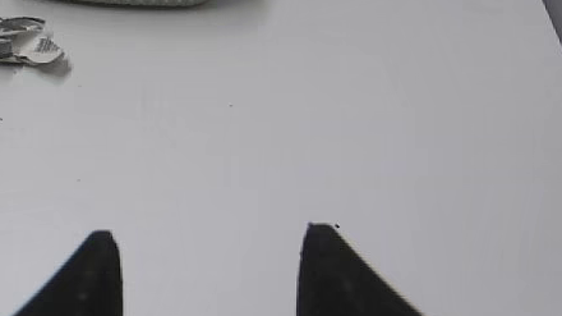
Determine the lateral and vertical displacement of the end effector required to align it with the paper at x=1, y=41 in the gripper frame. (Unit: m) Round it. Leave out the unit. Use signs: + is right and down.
-0.14, 0.05
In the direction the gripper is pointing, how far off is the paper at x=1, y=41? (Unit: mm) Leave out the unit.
344
